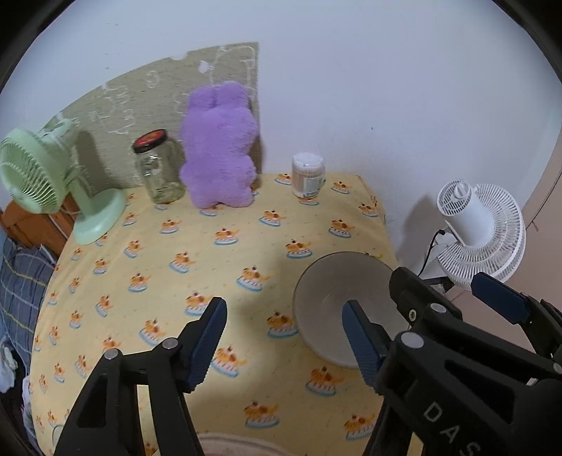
Point [244, 200] lies at roughly 15 inches from the camera.
The scene depth at point [214, 211] is 15 inches.
Seen from the camera, point [462, 208] lies at a depth of 12 inches.
Relative to the camera, point [206, 404] sits at a depth of 7 inches.
The distance from point [206, 404] to point [244, 200] is 13 inches.
Seen from the camera, point [356, 265] lies at a depth of 9 inches.
